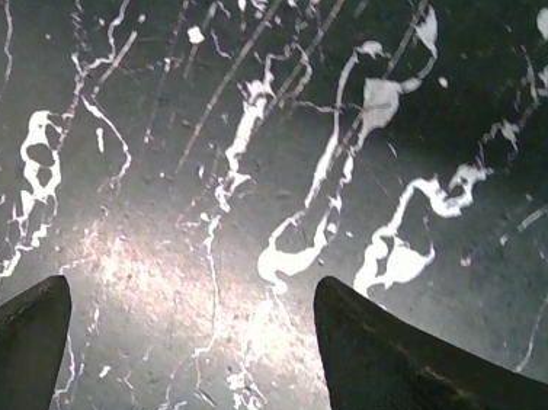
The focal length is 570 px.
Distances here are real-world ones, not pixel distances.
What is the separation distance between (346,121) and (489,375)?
0.491 ft

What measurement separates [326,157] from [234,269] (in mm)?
62

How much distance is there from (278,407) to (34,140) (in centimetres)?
17.0

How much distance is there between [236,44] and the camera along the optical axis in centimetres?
23.2

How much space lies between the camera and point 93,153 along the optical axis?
0.846 feet

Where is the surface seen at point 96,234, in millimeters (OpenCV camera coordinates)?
(-85, 14, 264)

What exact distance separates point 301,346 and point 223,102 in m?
0.108

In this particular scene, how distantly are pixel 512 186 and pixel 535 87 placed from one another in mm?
34

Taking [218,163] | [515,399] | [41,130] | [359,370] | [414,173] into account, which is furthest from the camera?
[41,130]

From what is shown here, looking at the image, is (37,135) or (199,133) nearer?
(199,133)

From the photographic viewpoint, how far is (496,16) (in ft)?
0.676

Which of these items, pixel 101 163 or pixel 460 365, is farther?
pixel 101 163

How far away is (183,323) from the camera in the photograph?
0.845ft

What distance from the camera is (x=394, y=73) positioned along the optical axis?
0.217 m

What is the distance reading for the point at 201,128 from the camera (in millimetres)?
242

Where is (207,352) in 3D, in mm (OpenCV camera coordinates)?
(-31, 67, 256)

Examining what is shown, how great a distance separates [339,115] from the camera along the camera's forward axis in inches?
8.87

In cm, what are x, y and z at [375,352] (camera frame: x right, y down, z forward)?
(1.7, 2.5, 10.1)

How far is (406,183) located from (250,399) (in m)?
0.116

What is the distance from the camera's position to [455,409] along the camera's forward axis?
7.1 cm

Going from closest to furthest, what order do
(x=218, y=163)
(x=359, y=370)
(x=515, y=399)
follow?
(x=515, y=399), (x=359, y=370), (x=218, y=163)

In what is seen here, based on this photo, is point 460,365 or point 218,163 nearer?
point 460,365

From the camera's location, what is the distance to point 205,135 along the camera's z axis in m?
0.241
